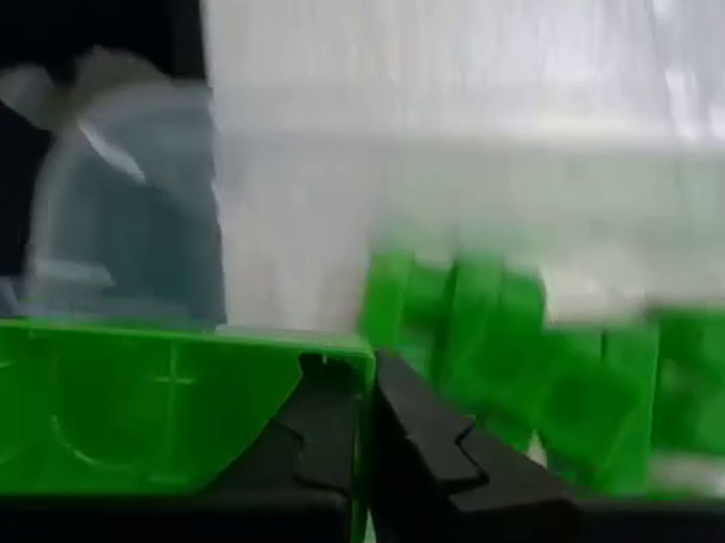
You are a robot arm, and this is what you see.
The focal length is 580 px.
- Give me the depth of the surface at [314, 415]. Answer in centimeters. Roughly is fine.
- 7 cm
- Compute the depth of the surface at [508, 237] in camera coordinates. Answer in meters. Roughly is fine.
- 0.28 m
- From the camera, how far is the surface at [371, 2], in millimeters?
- 304 mm
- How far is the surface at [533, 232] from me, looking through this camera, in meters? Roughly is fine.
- 0.28 m
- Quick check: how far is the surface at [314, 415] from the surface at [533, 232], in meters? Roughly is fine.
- 0.23 m
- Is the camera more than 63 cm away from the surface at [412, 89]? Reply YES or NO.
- NO
